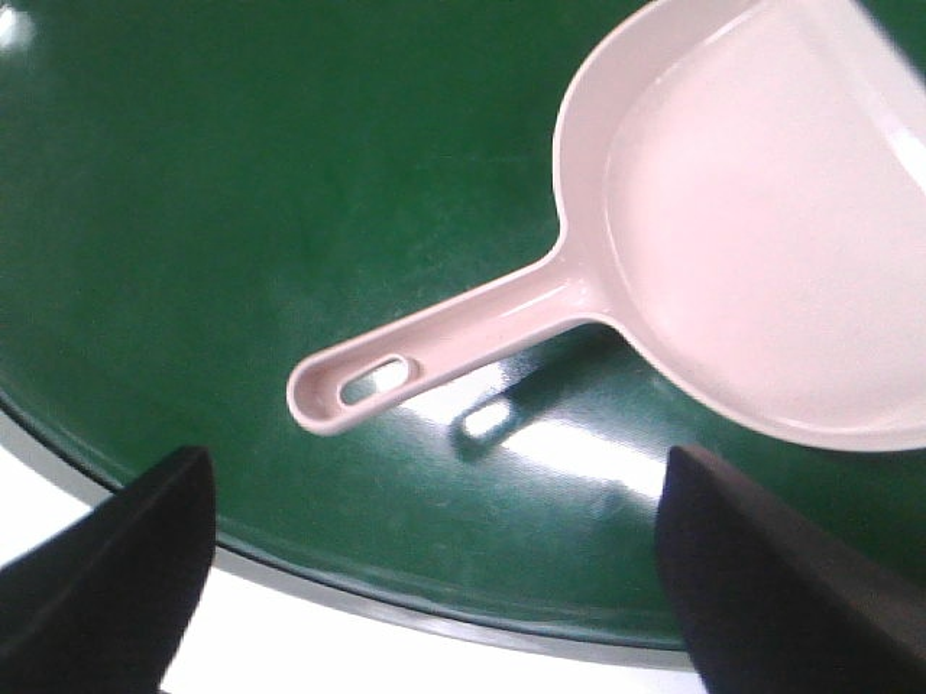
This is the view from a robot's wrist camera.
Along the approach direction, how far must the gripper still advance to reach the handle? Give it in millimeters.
154 mm
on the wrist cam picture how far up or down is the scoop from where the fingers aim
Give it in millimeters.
up: 21 mm
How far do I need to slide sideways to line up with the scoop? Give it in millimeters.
right: 141 mm
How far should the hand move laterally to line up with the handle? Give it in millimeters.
right: 29 mm
